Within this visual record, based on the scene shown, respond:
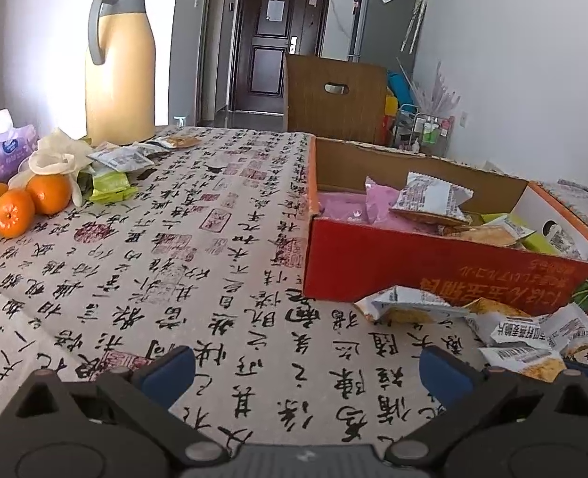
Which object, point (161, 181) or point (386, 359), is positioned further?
point (161, 181)

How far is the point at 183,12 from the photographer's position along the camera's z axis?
2.351m

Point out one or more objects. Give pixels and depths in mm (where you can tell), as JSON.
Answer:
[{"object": "gripped packet", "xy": [521, 362], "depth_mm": 176}, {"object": "box", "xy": [432, 271], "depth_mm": 246}, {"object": "tall beige thermos jug", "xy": [118, 63], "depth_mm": 497}, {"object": "tissue pack", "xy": [1, 157]}]

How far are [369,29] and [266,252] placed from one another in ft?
9.838

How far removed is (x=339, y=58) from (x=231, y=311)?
4732 mm

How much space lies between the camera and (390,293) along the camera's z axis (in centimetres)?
21.3

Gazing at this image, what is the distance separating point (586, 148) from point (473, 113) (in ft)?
3.032

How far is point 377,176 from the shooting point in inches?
17.51

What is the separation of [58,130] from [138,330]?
0.344m

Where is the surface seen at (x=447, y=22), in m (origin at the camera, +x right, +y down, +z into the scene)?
(1.070, -1.574, 2.001)

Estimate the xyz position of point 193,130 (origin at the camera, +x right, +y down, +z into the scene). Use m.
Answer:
(-0.208, -0.225, 0.686)

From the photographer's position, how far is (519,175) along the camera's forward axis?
4.130 ft

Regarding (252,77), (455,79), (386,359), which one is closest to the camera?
(386,359)

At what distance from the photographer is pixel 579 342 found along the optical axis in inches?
7.80

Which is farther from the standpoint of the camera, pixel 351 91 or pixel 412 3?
pixel 412 3

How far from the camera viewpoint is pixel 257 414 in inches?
6.99

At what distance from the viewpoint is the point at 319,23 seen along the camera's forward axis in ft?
13.191

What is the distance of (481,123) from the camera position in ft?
5.242
